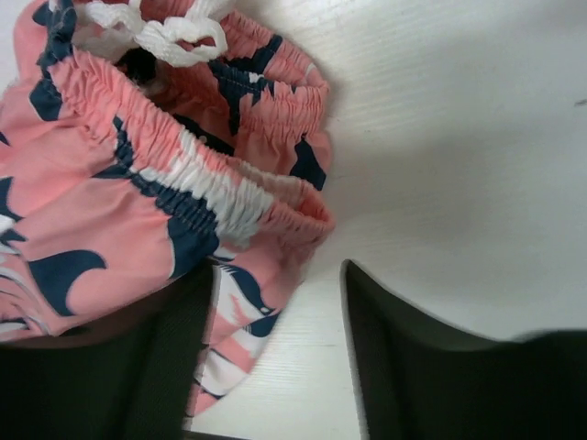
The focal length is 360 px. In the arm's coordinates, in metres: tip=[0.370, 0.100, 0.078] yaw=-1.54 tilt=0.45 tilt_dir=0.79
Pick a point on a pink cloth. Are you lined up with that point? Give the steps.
Pink cloth: at (116, 197)
Spot straight below the gripper: (278, 265)
Error right in the image ≈ -0.044 m
Error up in the image ≈ 0.039 m
Image right, in the arm's axes = (cos(yaw), sin(yaw)) = (cos(-1.54), sin(-1.54)) = (0.031, -1.000)
Image up, in the arm's axes = (-sin(yaw), cos(yaw)) = (1.000, 0.031)
Move = error right * image right + error up * image up = -0.044 * (0.031, -1.000) + 0.039 * (1.000, 0.031) = (0.038, 0.045) m
Target = tip + move = (0.370, 0.100) + (0.038, 0.045) = (0.408, 0.145) m
Distance to move = sqrt(0.038^2 + 0.045^2) = 0.059 m
Lined up (within 0.02 m)? 0.059 >= 0.02, so no
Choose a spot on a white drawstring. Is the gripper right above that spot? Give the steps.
White drawstring: at (127, 31)
Spot straight below the gripper: (278, 265)
Error right in the image ≈ -0.059 m
Error up in the image ≈ 0.084 m
Image right, in the arm's axes = (cos(yaw), sin(yaw)) = (cos(-1.54), sin(-1.54)) = (0.031, -1.000)
Image up, in the arm's axes = (-sin(yaw), cos(yaw)) = (1.000, 0.031)
Move = error right * image right + error up * image up = -0.059 * (0.031, -1.000) + 0.084 * (1.000, 0.031) = (0.082, 0.062) m
Target = tip + move = (0.370, 0.100) + (0.082, 0.062) = (0.452, 0.162) m
Distance to move = sqrt(0.082^2 + 0.062^2) = 0.103 m
Lined up (within 0.02 m)? 0.103 >= 0.02, so no
